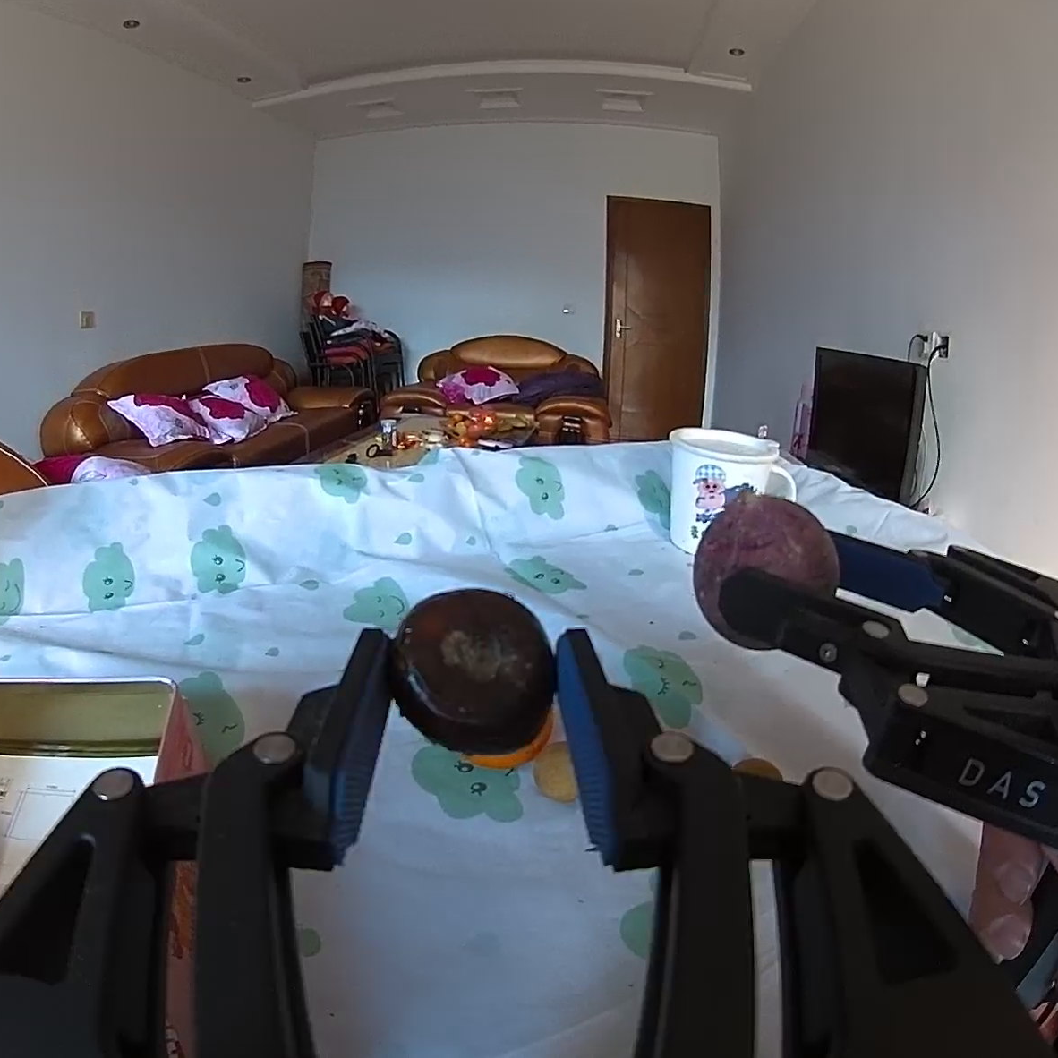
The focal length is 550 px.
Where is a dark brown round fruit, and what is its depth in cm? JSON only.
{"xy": [474, 669], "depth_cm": 10.7}
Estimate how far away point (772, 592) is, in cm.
12.8
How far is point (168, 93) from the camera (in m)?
2.30
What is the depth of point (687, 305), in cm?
401.2
